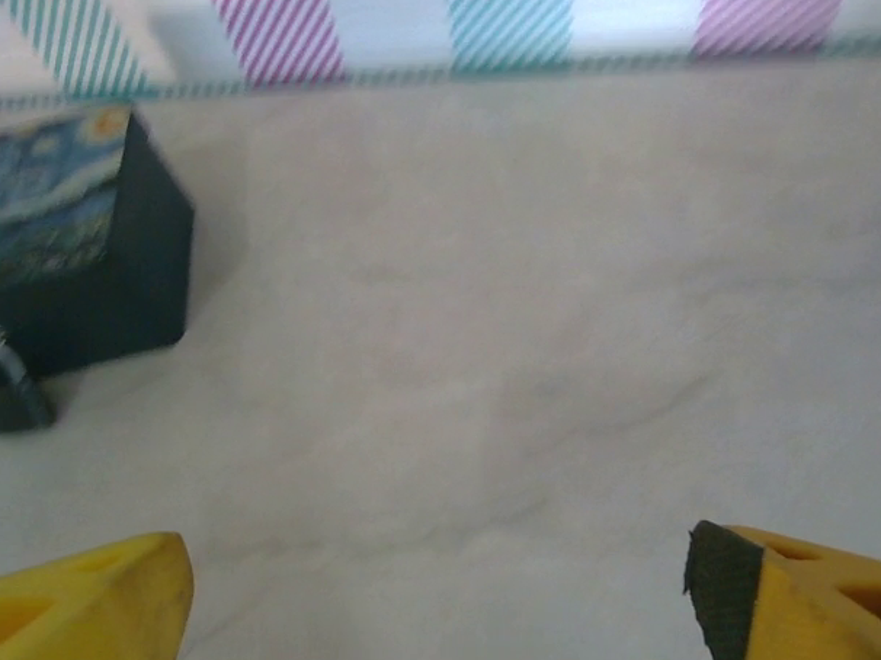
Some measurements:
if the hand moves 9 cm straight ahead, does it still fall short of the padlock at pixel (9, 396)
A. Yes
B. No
A
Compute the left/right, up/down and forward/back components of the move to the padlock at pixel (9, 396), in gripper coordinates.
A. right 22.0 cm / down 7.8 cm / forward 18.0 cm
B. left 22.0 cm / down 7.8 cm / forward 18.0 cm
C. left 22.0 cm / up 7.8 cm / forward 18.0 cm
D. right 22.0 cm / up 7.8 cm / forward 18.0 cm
B
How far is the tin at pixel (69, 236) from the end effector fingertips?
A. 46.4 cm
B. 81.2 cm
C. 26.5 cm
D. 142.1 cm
C
